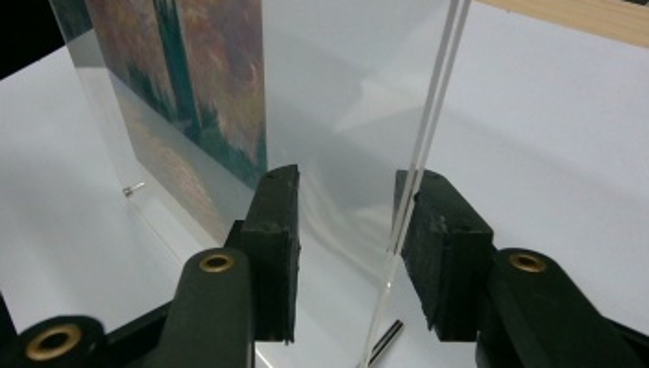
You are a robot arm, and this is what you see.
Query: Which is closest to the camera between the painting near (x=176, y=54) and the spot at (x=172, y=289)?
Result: painting near (x=176, y=54)
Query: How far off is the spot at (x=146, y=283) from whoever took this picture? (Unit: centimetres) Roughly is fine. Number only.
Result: 28
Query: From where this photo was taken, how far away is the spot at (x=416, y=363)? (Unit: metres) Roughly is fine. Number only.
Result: 0.23
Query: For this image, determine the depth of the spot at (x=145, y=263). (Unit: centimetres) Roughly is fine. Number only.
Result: 29
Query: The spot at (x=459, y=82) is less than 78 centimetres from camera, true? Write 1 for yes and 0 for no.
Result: 1
